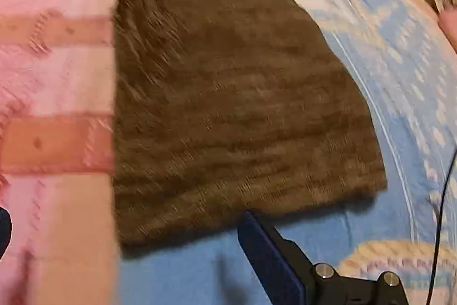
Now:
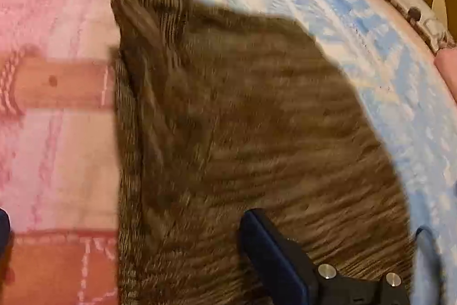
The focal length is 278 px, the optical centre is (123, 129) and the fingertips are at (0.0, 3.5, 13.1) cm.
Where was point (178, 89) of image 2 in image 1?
[153, 23]
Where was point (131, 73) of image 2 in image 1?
[123, 17]
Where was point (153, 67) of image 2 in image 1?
[135, 10]
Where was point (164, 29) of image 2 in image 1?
out of view
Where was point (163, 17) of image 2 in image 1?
out of view
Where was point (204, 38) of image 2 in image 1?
out of view
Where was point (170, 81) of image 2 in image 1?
[147, 19]
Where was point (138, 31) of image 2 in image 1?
out of view
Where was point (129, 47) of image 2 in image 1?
[119, 0]
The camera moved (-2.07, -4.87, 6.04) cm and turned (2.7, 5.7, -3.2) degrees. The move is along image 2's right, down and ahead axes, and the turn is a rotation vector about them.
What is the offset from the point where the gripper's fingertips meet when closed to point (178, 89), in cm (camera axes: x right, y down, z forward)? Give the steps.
Match in image 1: (153, 23)
Lens distortion: too large to triangulate
Depth by eye ≈ 14.2 cm
Right of the camera = (x - centre x) × depth / focal length = (178 - 123) × 14.2 / 278 = 2.8 cm
Down from the camera = (y - centre y) × depth / focal length = (89 - 129) × 14.2 / 278 = -2.0 cm
From the fingertips = (right, down, depth) - fingertips = (2.8, -2.0, 14.2) - (0.0, 3.5, 13.1) = (2.8, -5.5, 1.1) cm
Between the fingers? no
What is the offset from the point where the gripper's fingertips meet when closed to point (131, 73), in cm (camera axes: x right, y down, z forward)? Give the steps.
Match in image 1: (123, 17)
Lens distortion: too large to triangulate
Depth by eye ≈ 15.0 cm
Right of the camera = (x - centre x) × depth / focal length = (131 - 123) × 15.0 / 278 = 0.4 cm
Down from the camera = (y - centre y) × depth / focal length = (73 - 129) × 15.0 / 278 = -3.0 cm
From the fingertips = (right, down, depth) - fingertips = (0.4, -3.0, 15.0) - (0.0, 3.5, 13.1) = (0.4, -6.5, 1.9) cm
Between the fingers? no
